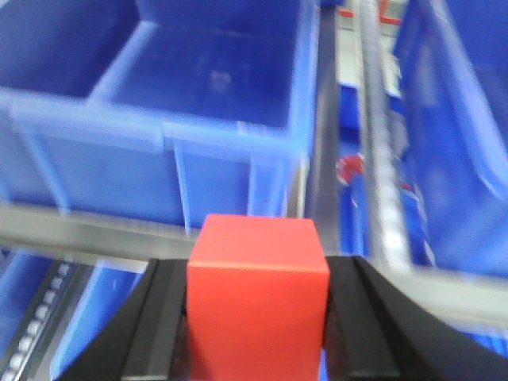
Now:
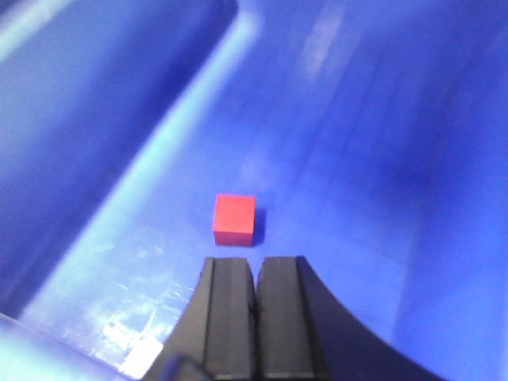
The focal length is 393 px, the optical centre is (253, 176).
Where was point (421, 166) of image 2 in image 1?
[282, 81]
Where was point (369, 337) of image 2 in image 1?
on the gripper
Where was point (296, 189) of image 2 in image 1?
[201, 105]
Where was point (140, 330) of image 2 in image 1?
hidden
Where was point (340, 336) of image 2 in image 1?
on the gripper
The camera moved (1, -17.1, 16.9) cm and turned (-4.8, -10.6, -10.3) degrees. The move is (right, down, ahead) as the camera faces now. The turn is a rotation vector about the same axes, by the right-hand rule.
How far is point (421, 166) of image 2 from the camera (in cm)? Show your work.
Same point in image 1: (282, 81)
Lens distortion: small
With the camera's turn undone = (282, 81) rotated by (4.8, 10.6, 10.3) degrees = (379, 55)
Disparity in y = 55 - 166 = -111 px
Pixels from centre = 55 - 176 = -121 px
Depth = (focal length · move down - pixels from centre · move ahead) / disparity = (393 · (-17.1) - (-121) · 16.9) / (-111) = (-6720.3 - (-2044.9)) / (-111) = -4675.4 / (-111) = 42.1 cm
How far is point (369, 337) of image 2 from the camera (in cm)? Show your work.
Same point in image 1: it moves with the camera, so can't triangulate
Depth ≈ 7.7 cm
